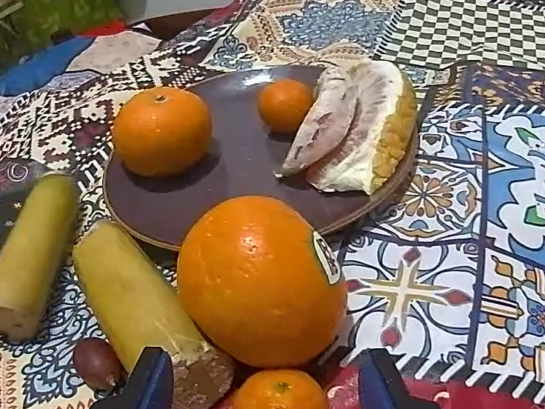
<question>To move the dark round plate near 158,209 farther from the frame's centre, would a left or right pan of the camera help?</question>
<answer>right</answer>
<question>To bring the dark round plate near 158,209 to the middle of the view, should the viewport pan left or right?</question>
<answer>left</answer>
